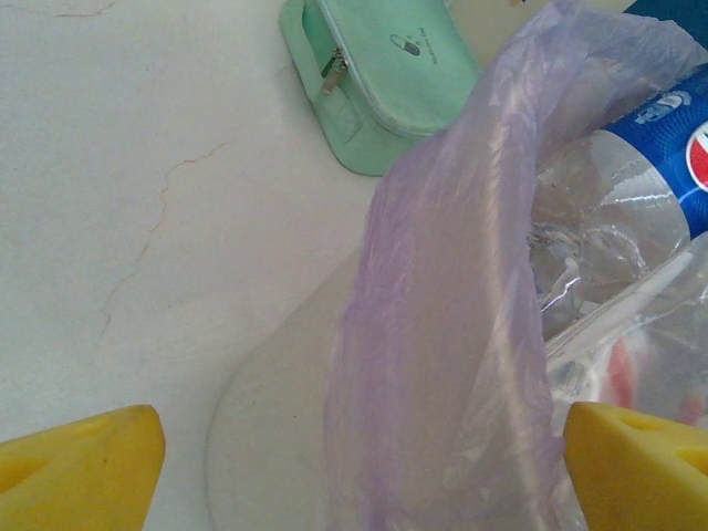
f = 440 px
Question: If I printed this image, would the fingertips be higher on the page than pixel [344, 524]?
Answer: Yes.

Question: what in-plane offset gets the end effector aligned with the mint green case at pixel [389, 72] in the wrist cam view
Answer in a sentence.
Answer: That's 3.3 cm right and 5.7 cm up.

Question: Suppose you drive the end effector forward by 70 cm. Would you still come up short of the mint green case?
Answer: No.

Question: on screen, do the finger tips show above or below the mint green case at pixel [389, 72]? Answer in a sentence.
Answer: The finger tips appear below the mint green case at pixel [389, 72] in the image.

